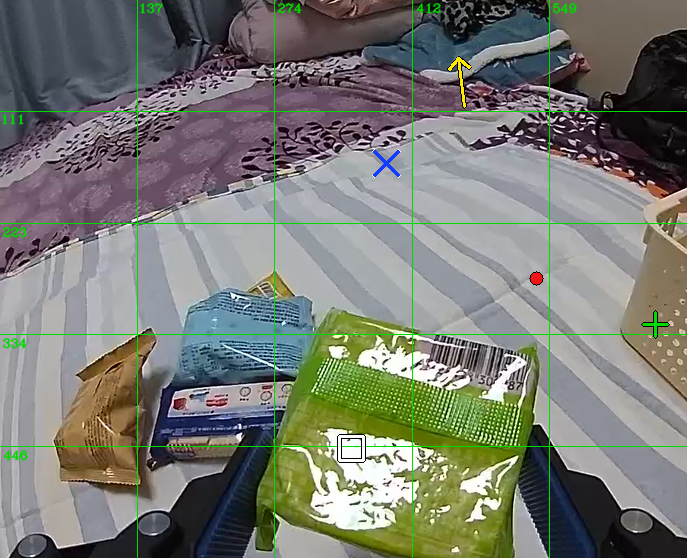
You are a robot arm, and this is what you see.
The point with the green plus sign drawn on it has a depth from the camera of 25.6 cm.
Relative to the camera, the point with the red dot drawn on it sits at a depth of 35.1 cm.
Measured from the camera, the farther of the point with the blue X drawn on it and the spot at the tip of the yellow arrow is the spot at the tip of the yellow arrow.
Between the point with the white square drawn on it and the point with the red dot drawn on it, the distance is 30.2 cm.
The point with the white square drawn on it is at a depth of 9.6 cm.
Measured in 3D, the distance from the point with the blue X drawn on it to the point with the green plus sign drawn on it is 52.1 cm.
